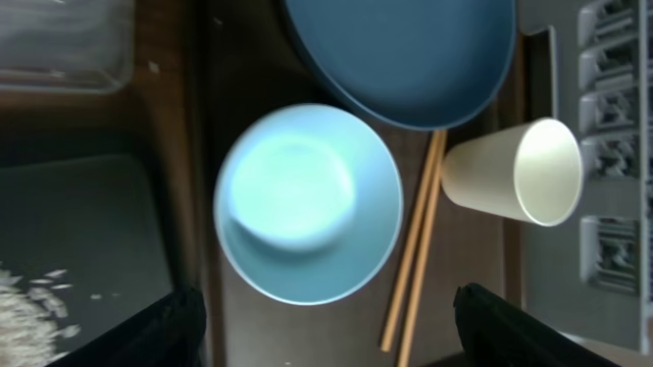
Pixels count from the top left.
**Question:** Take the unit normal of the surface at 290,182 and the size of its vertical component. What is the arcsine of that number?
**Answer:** 85 degrees

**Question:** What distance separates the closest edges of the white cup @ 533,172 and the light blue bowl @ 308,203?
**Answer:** 6.6 centimetres

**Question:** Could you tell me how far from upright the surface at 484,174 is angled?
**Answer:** 12 degrees

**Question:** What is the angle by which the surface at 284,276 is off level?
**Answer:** 66 degrees

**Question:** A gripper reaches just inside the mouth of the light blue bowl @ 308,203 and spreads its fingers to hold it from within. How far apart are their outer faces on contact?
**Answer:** 11.3 centimetres

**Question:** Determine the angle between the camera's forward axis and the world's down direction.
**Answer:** 24 degrees

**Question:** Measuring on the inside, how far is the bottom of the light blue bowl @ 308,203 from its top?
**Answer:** 4.4 centimetres

